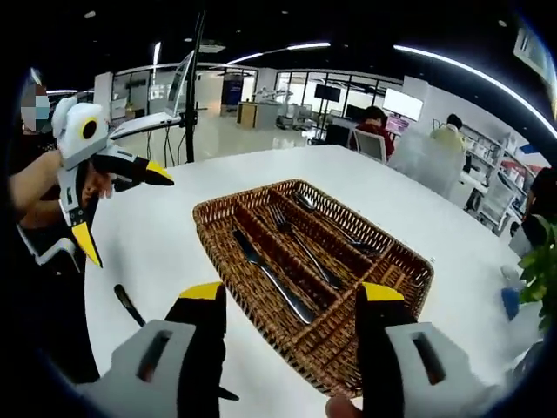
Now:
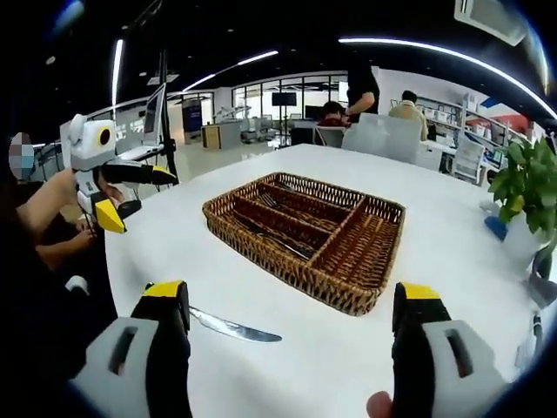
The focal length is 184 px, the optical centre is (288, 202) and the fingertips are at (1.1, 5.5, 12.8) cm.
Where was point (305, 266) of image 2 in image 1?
[289, 342]
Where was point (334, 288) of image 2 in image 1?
[315, 376]
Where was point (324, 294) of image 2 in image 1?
[303, 370]
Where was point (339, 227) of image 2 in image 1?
[351, 288]
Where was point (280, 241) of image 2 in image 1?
[274, 280]
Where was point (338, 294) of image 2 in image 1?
[317, 380]
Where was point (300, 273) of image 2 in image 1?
[281, 343]
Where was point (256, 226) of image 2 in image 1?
[251, 250]
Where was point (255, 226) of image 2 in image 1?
[250, 249]
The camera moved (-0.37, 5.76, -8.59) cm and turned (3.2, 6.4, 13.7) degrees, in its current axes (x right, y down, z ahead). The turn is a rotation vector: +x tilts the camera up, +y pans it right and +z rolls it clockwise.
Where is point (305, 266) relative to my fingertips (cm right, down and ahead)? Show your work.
Match in image 1: (289, 342)
Lens distortion: too large to triangulate
Depth by eye ≈ 21.1 cm
Right of the camera ≈ 2.1 cm
Down from the camera ≈ 7.6 cm
From the fingertips = (right, down, depth) - fingertips = (2.1, 7.6, 21.1) - (1.1, 5.5, 12.8) = (1.0, 2.1, 8.3) cm
Would the fingertips close on that exact spot? no
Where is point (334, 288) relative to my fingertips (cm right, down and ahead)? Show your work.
Match in image 1: (315, 376)
Lens distortion: too large to triangulate
Depth by eye ≈ 19.3 cm
Right of the camera ≈ 5.4 cm
Down from the camera ≈ 10.1 cm
From the fingertips = (right, down, depth) - fingertips = (5.4, 10.1, 19.3) - (1.1, 5.5, 12.8) = (4.3, 4.6, 6.5) cm
Would the fingertips close on that exact spot? no
